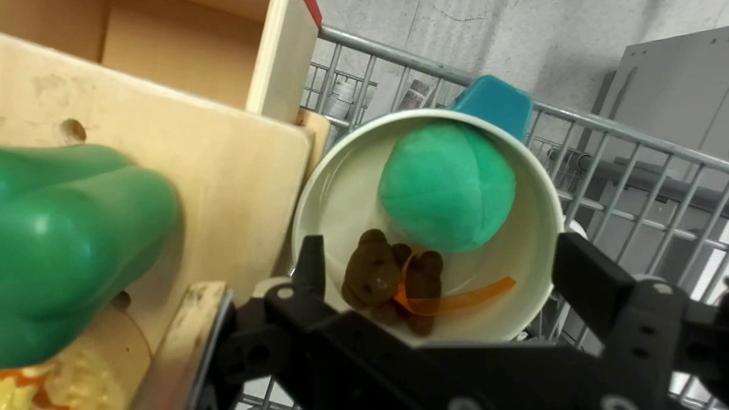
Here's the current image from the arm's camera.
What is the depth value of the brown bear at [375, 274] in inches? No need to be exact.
Roughly 9 inches from the viewpoint.
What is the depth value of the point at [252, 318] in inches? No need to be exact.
Roughly 4 inches from the viewpoint.
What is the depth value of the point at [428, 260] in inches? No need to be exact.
Roughly 9 inches from the viewpoint.
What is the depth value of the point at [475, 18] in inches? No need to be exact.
Roughly 35 inches from the viewpoint.
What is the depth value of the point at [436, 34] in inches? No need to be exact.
Roughly 35 inches from the viewpoint.
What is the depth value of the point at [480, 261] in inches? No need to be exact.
Roughly 9 inches from the viewpoint.
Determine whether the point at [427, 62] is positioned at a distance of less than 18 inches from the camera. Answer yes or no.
yes
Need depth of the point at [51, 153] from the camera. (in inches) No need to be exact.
4 inches or so.
